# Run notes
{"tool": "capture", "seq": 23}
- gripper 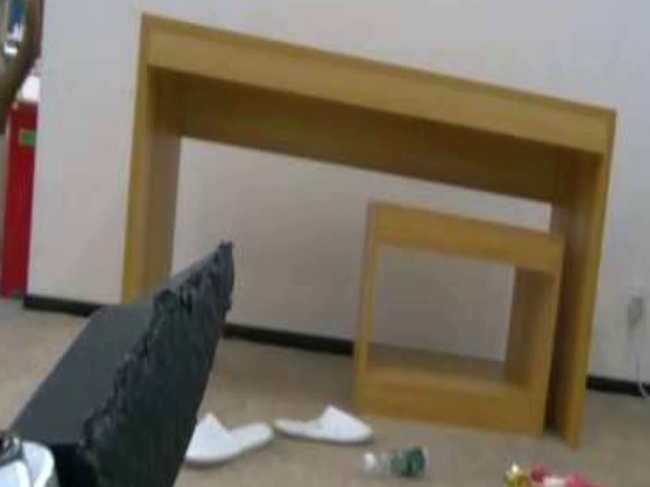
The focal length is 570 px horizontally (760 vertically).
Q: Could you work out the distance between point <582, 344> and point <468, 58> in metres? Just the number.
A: 0.99
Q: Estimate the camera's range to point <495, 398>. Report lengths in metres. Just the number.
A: 1.63
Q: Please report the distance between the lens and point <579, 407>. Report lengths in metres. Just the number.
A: 1.60
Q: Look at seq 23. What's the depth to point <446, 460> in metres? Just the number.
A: 1.40
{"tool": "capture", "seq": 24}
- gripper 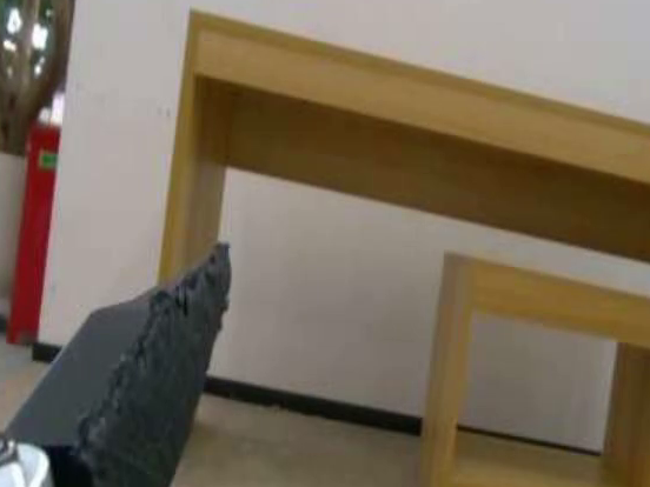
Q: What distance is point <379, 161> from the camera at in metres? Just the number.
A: 1.54
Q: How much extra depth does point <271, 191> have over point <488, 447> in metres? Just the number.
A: 0.39
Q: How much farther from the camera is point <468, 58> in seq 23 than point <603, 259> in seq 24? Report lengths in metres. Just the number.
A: 0.33
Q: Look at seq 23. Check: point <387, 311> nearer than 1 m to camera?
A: Nope
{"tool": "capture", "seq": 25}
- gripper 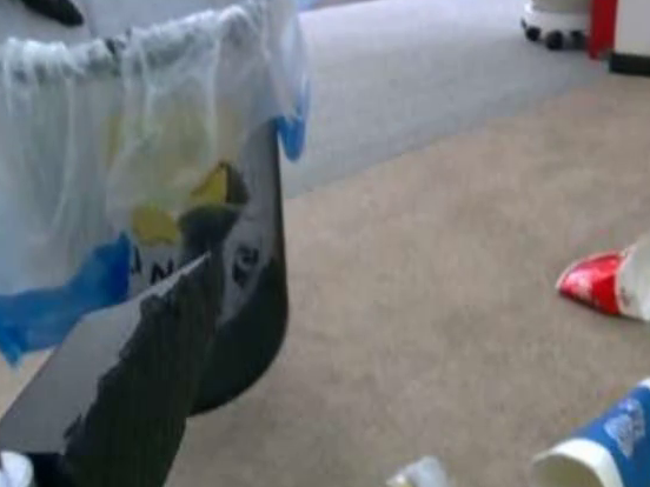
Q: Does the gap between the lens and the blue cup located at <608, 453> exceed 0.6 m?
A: Nope
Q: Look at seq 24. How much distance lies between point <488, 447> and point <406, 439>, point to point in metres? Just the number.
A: 0.33
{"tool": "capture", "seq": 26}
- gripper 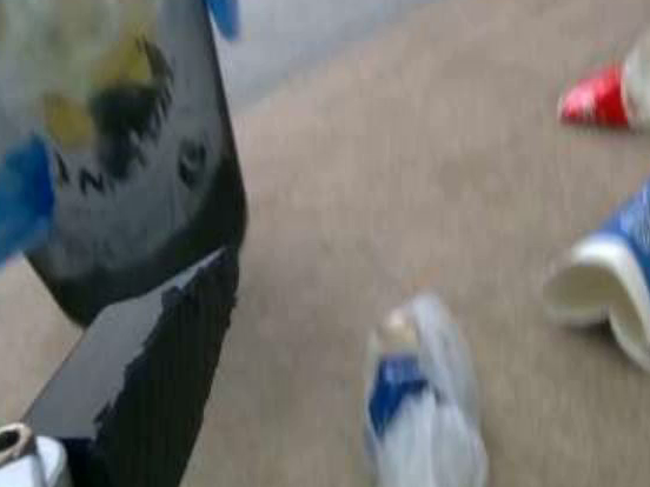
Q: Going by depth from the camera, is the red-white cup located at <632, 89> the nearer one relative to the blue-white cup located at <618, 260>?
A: Nope
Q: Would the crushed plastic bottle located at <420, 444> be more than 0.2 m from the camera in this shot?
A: Yep
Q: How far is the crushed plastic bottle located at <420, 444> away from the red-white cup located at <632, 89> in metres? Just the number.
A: 0.44
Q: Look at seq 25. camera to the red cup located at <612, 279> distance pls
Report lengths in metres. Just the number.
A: 0.63
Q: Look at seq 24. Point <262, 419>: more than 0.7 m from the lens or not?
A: Yep
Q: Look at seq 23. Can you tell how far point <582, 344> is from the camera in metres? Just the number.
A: 1.59
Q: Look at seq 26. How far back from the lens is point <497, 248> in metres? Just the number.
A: 0.49
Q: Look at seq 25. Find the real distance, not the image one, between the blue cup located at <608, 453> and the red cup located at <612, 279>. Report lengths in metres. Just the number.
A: 0.28
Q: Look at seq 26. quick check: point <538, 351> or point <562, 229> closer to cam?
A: point <538, 351>
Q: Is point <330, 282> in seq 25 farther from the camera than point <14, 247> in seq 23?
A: Nope
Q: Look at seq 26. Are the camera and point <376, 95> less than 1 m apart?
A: Yep
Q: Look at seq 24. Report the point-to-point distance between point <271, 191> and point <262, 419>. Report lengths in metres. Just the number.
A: 0.55
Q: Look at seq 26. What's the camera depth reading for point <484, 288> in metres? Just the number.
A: 0.46
